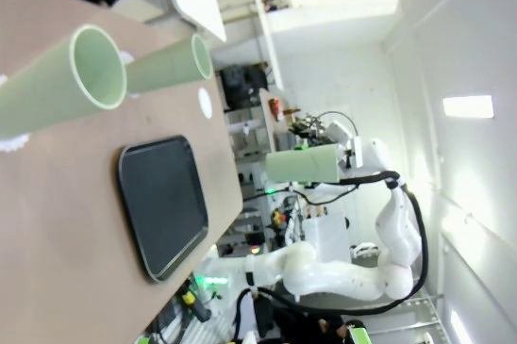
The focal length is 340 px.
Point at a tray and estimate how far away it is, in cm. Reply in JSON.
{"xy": [163, 206], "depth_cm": 70.6}
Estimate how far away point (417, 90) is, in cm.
379.8
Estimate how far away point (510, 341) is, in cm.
219.6
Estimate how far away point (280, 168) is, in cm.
80.1
